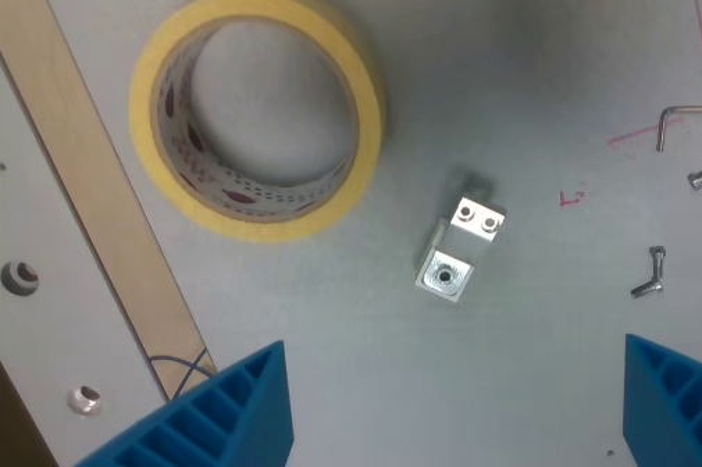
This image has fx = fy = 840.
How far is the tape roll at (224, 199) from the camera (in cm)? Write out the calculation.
Actual size ≈ 10.3 cm
Edges: (129, 114), (384, 114)
Apparent size = 384 - 129 = 255 px
Distance from the camera = focal length × actual size / apparent size = 840 × 10.3 / 255 = 33.9 cm
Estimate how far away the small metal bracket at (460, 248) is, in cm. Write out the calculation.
Actual size ≈ 2.4 cm
Edges: (434, 232), (477, 258)
Apparent size = √((477 - 434)² + (258 - 232)²) = 50 px
Distance from the camera = focal length × actual size / apparent size = 840 × 2.4 / 50 = 40.3 cm
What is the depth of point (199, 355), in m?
0.457
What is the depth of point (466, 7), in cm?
38.4
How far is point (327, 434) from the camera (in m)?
0.480
